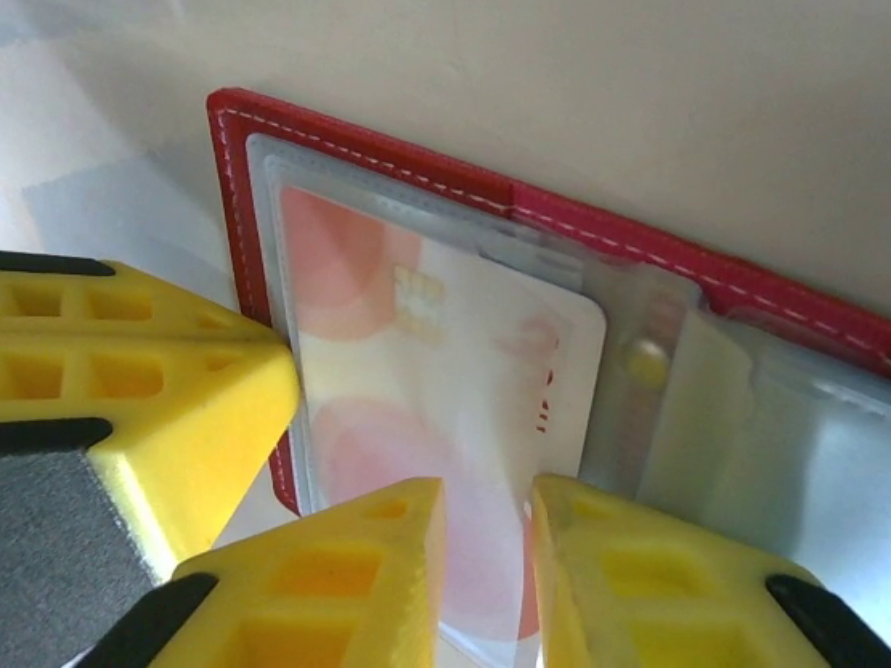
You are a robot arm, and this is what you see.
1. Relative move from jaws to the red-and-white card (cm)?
0.6 centimetres to the left, 1.6 centimetres up, 1.0 centimetres forward
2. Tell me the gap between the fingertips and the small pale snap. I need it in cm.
3.5 centimetres
